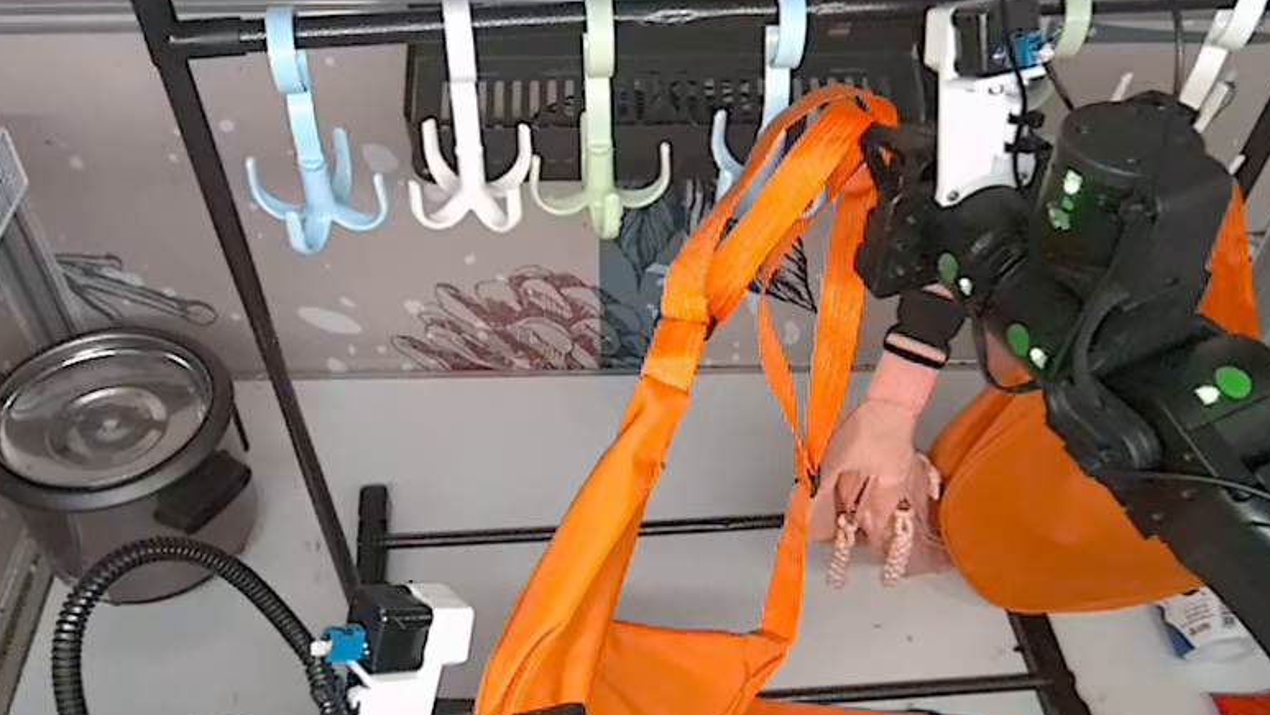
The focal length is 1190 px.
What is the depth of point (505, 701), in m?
0.570
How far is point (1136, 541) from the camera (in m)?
0.522
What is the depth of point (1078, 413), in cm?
50.7
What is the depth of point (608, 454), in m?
0.586
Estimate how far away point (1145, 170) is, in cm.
47.6
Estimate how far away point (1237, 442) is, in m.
0.484
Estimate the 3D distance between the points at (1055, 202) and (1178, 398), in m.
0.095
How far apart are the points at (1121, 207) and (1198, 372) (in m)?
0.081
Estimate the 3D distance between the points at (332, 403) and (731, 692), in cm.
67.4
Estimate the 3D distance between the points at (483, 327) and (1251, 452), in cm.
85.5
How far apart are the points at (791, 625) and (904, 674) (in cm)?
28.1
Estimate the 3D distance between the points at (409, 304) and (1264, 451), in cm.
88.6
